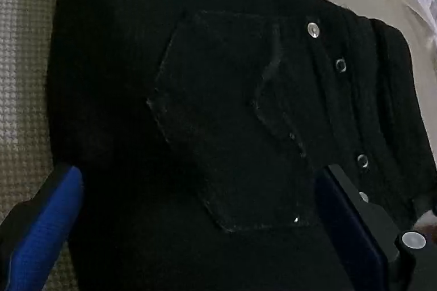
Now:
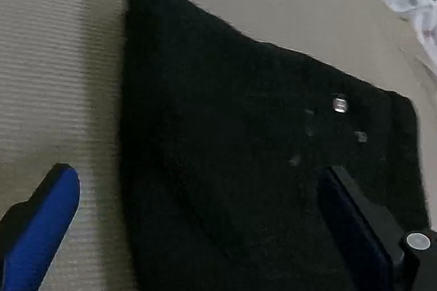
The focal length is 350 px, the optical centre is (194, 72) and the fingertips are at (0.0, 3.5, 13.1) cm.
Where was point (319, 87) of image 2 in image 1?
[291, 10]
